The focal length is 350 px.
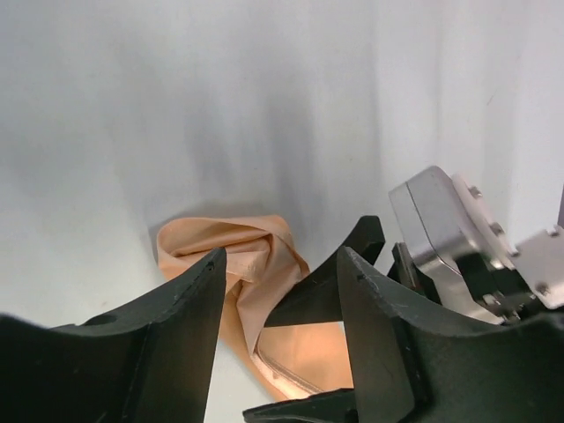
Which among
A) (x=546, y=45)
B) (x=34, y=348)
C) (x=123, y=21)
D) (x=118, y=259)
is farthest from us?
(x=546, y=45)

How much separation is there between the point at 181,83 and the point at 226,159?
0.180ft

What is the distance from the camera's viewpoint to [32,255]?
0.175 m

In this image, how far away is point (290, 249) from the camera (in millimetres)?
241

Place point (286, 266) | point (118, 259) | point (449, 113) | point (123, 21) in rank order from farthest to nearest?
point (449, 113) → point (286, 266) → point (118, 259) → point (123, 21)

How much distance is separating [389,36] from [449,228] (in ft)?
0.758

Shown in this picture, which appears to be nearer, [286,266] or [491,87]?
[286,266]

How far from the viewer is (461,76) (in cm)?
36.3

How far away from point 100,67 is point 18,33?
0.111 ft

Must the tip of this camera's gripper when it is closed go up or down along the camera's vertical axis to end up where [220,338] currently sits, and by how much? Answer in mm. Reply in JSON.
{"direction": "down", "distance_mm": 73}

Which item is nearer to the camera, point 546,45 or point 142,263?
point 142,263

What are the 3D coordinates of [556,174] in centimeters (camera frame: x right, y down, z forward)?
(47.7, -7.7, 58.1)

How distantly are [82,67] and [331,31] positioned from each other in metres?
0.174

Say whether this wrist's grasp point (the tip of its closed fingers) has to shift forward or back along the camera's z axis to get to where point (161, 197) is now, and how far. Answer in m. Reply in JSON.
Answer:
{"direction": "forward", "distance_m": 0.061}

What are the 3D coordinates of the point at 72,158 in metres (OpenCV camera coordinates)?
(-0.110, -0.031, 0.176)

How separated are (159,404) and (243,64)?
0.666ft

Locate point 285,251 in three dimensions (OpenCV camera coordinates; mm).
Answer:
(1, 24, 240)

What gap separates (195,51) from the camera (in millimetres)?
199

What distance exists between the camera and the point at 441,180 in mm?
135

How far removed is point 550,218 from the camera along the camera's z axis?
2.004ft

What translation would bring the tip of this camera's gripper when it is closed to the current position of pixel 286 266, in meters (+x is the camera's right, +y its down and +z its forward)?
(0.004, 0.017, 0.094)

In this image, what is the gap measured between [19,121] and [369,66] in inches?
9.76

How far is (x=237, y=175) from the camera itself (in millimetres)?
238

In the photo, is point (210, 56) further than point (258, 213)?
No

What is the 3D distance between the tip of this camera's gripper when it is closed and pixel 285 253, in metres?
0.092

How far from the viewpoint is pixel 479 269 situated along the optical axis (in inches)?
4.67

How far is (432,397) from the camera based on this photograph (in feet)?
0.197
